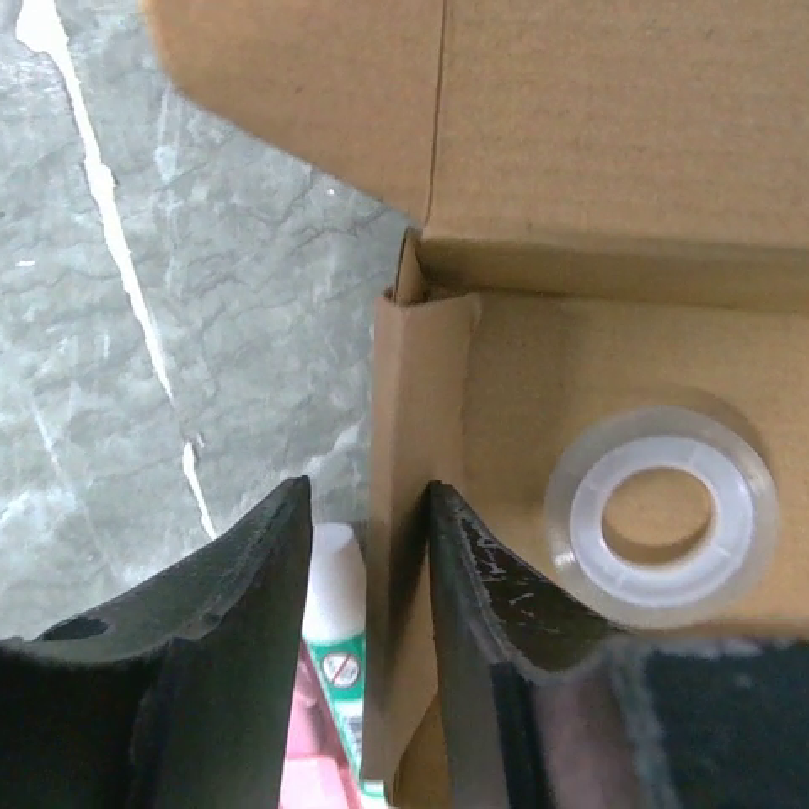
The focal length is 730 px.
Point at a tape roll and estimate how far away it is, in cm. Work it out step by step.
Location: (666, 594)
Edge pixels: (548, 539), (774, 494)
Apparent span = sqrt((774 - 548)^2 + (539 - 494)^2) = 230 px
Actual span ≈ 5.0 cm
Distance from the camera = focal length * actual span / apparent span = 730 * 5.0 / 230 = 15.9 cm
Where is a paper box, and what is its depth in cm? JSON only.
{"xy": [760, 203], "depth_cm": 10.4}
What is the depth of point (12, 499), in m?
0.192
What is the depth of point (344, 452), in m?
0.178
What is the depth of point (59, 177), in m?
0.165
